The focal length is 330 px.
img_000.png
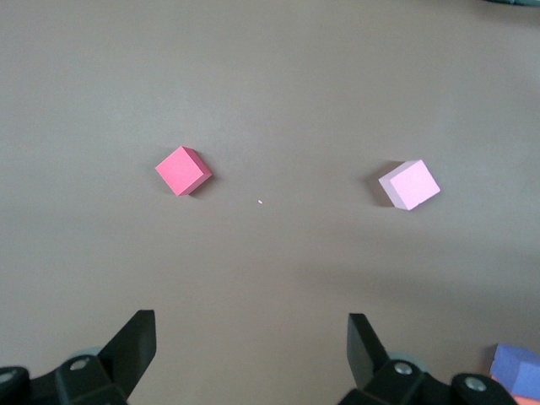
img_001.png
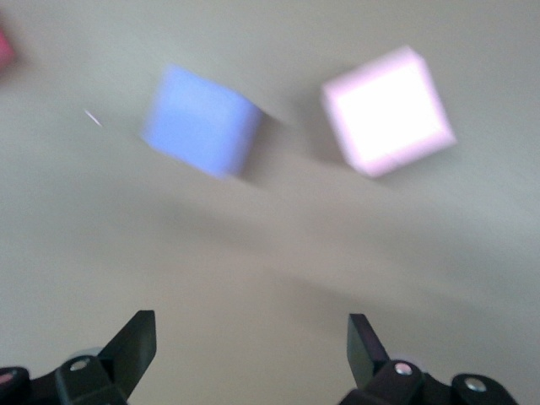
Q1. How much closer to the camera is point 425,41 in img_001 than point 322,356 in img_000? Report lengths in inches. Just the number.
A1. 13.9

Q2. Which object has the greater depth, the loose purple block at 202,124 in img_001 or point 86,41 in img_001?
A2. point 86,41 in img_001

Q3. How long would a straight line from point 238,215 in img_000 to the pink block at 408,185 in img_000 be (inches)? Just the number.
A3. 11.7

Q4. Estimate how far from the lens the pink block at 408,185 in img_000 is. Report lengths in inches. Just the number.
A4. 20.5

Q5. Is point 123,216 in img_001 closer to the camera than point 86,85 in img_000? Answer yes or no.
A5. yes

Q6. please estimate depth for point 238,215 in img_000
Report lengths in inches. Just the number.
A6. 23.7

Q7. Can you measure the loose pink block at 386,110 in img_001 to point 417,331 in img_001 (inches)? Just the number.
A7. 8.0

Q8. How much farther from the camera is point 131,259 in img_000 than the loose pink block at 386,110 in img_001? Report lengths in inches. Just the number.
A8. 16.0

